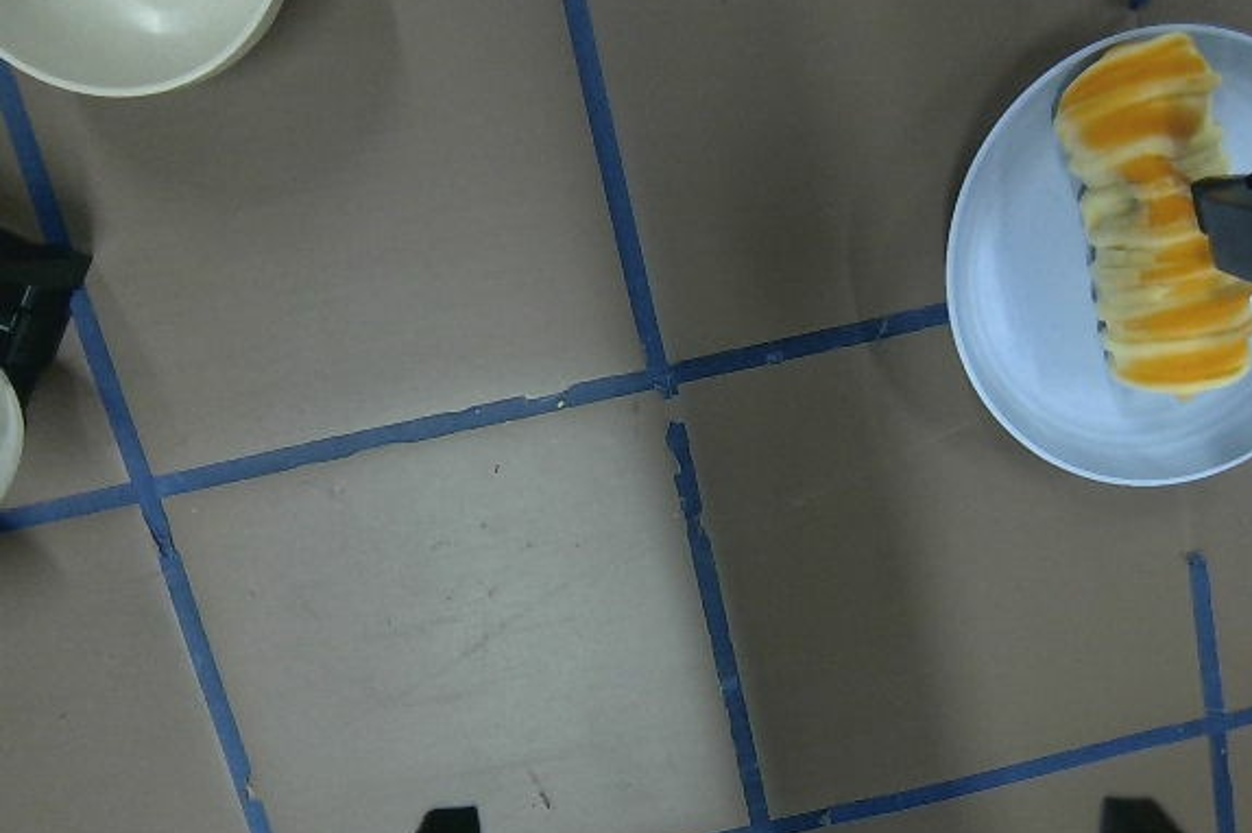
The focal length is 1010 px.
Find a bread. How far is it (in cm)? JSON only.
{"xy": [1157, 223], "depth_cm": 42.3}
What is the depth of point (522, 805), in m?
0.504
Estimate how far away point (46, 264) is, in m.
0.413
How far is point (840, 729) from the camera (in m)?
0.508
